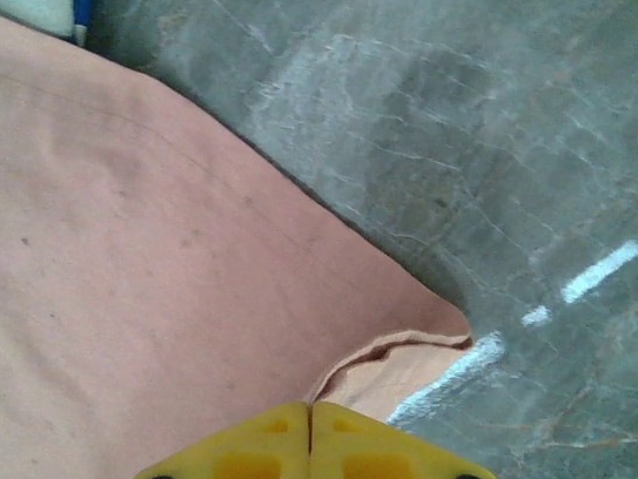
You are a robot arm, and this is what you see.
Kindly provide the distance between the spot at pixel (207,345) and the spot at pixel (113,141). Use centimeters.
Looks like 10.1 cm.
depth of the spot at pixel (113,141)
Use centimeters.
I'd say 18.9 cm.
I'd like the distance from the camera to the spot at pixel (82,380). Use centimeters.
The camera is 24.5 cm from the spot at pixel (82,380).
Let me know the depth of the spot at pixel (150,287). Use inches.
Looks like 8.4 in.
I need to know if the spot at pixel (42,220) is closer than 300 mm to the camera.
yes
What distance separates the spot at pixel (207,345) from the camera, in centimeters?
21.7 cm.
